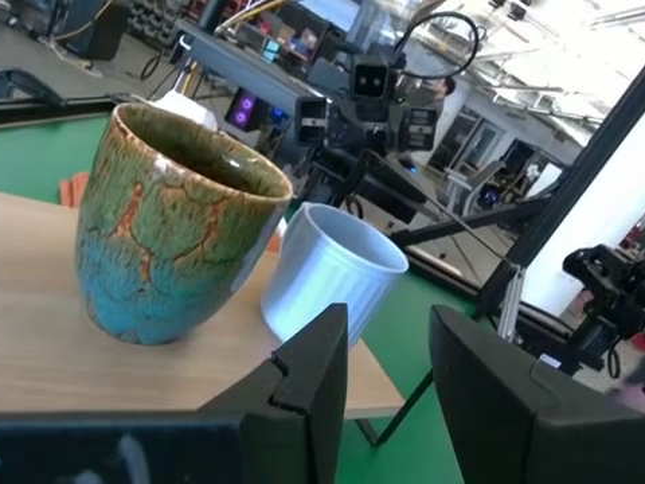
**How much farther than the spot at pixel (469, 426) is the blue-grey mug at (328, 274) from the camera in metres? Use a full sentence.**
The blue-grey mug at (328, 274) is more remote from the camera than the spot at pixel (469, 426) by 0.227 meters.

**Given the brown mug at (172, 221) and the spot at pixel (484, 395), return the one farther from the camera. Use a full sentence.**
Out of the brown mug at (172, 221) and the spot at pixel (484, 395), the one further from the camera is the brown mug at (172, 221).

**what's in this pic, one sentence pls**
A robot gripper's dark fingers point toward a green, brown and blue glazed cup and a plain pale cup on a light wood board, with robot hardware behind them.

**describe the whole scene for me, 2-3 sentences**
Two cups sit on a light wooden board over a green surface, one with a mottled green, brown and blue glaze and the other plain and pale. Black gripper fingers come in from the bottom of the frame. Behind them is a busy workshop-like space with black robot equipment, metal frames, cables and a bright ceiling.

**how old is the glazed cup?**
Can't tell its age from a photo.

